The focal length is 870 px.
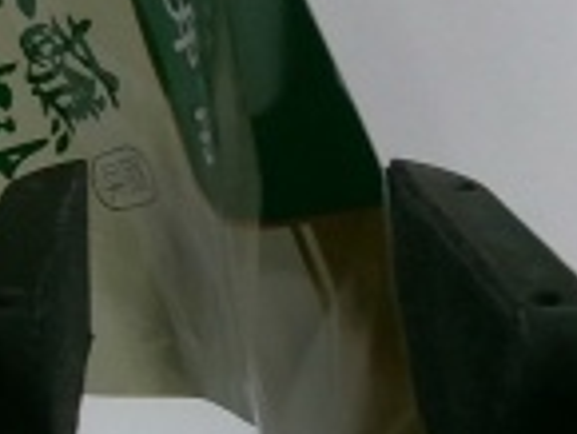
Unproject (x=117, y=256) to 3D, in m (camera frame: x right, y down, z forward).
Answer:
(-0.028, 0.006, 0.136)

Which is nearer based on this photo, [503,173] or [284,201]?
[284,201]

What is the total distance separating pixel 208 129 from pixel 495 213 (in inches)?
1.60

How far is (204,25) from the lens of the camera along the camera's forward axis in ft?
0.35

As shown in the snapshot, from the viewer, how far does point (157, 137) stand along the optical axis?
11.9 cm

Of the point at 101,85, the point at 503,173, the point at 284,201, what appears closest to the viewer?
the point at 284,201

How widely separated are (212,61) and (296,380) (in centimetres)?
4.7

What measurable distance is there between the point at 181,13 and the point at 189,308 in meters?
0.05

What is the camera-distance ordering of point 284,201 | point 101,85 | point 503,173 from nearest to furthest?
point 284,201 < point 101,85 < point 503,173

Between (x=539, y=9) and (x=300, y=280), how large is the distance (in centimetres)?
22.3

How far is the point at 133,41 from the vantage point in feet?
0.39

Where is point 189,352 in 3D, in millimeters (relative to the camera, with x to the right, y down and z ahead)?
(-16, 21, 136)

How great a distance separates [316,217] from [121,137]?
0.137 ft

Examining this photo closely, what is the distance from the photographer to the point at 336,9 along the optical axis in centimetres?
26.6

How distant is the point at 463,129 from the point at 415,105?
0.02m

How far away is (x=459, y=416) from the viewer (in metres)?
0.09

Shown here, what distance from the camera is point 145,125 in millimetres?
120

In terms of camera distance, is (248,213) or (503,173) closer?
(248,213)

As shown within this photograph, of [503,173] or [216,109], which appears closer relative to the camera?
[216,109]

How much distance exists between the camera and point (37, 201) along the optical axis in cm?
9.2

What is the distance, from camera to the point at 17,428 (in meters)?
0.07

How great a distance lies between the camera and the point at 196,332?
0.435 ft

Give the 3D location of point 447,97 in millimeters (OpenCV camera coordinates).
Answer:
(48, -37, 277)
